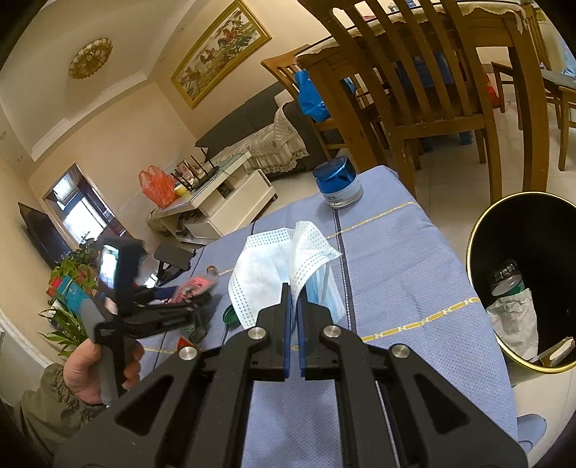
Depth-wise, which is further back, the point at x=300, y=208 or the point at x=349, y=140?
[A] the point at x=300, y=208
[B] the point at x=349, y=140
B
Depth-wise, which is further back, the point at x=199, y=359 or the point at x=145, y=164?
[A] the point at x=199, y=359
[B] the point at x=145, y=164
B
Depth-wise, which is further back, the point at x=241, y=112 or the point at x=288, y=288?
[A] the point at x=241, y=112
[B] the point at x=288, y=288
A
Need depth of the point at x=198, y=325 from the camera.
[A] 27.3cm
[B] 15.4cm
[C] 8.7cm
A
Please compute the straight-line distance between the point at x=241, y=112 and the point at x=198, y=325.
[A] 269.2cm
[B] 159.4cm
A
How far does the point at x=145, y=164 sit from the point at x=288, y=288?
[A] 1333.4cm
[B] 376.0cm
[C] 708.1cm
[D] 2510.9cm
B
